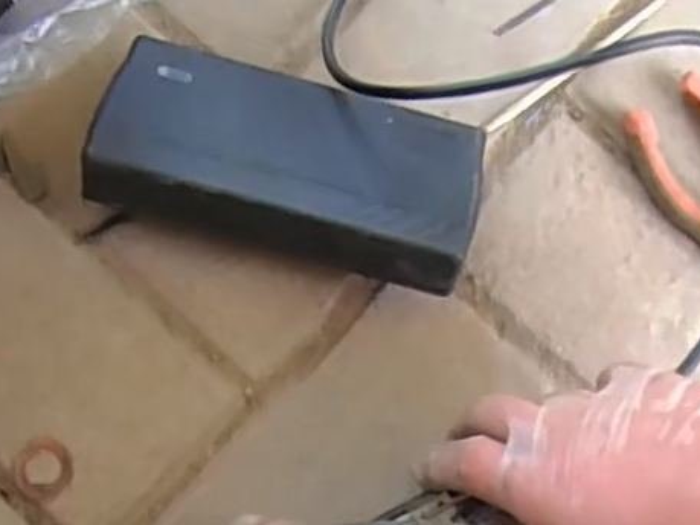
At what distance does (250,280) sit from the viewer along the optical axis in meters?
0.43

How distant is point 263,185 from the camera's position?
39.0cm

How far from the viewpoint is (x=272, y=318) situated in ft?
1.42

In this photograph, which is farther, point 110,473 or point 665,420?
point 110,473

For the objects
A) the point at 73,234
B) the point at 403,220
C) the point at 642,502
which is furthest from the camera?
the point at 73,234

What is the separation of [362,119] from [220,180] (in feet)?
0.23

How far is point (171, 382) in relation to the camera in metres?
0.42

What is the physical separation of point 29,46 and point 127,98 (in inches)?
3.64

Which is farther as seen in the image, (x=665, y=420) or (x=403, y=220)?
(x=403, y=220)

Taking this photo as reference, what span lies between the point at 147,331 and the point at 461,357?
0.458ft

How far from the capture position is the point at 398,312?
0.43 metres

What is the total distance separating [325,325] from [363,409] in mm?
41

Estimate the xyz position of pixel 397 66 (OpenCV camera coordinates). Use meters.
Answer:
(0.022, -0.091, 0.449)

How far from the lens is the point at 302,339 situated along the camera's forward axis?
43.1 centimetres

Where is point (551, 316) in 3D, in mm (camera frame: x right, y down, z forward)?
(91, 24, 437)

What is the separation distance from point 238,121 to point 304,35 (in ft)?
0.25

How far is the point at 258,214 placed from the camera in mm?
396

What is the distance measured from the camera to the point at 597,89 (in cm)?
45.0

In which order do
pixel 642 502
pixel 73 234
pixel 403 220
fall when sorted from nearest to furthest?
pixel 642 502 → pixel 403 220 → pixel 73 234

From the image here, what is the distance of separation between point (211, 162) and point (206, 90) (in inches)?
1.43

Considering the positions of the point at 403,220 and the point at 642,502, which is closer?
the point at 642,502

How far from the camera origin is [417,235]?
0.39 meters

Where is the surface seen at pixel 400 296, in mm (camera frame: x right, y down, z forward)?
(23, 15, 433)
